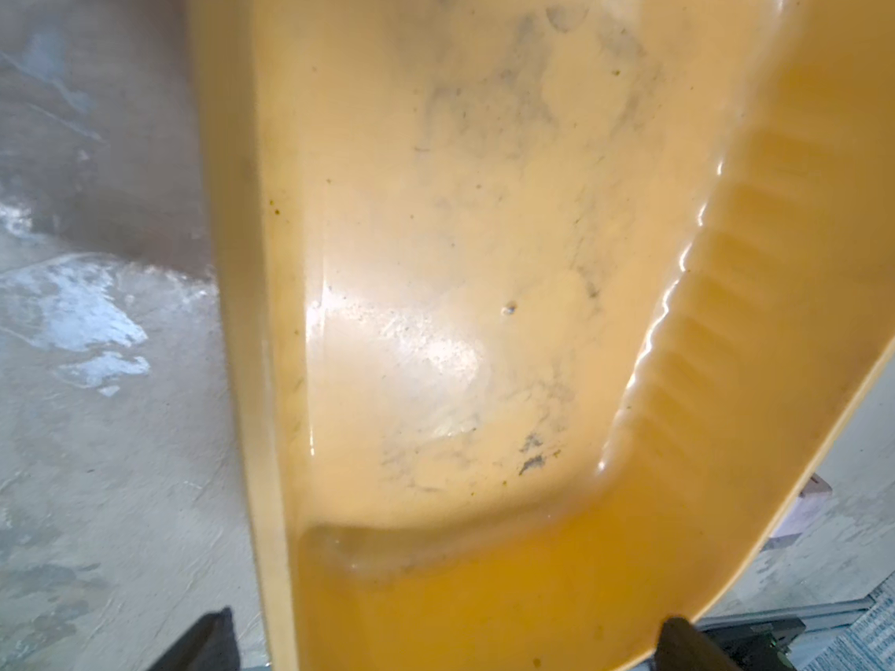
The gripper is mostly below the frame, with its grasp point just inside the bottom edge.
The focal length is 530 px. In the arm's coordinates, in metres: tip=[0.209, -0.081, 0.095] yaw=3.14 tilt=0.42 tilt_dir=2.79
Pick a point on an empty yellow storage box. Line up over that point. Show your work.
Empty yellow storage box: pixel (497, 256)
Where the gripper would land: (350, 377)
Gap right in the image ≈ 0.046 m
Gap up in the image ≈ 0.029 m
Image right, in the arm's axes = (cos(yaw), sin(yaw)) = (cos(3.14), sin(3.14)) = (-1.000, 0.002)
Image up, in the arm's axes = (-sin(yaw), cos(yaw)) = (-0.002, -1.000)
Move = gap right × image right + gap up × image up = 0.046 × (-1.000, 0.002) + 0.029 × (-0.002, -1.000) = (-0.046, -0.029) m
Target = tip + move = (0.209, -0.081) + (-0.046, -0.029) = (0.163, -0.110) m
Distance to move = √((-0.046)² + (-0.029)²) = 0.054 m
Lined up before the move (within 0.02 m)? 0.054 ≥ 0.02, so no
